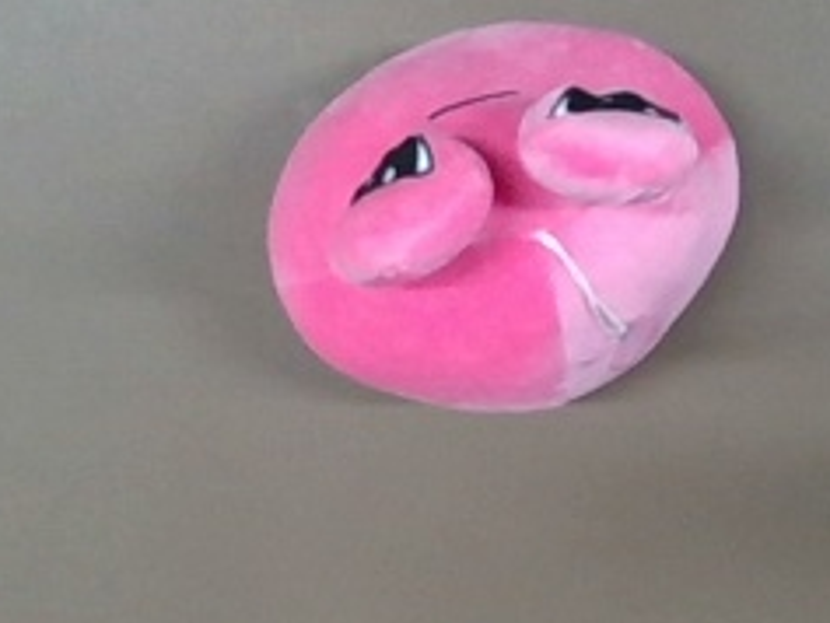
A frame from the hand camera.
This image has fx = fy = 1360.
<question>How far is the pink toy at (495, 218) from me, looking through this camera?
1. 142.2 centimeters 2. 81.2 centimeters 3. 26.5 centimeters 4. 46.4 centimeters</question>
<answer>4</answer>
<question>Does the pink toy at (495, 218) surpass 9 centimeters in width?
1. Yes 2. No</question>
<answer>1</answer>
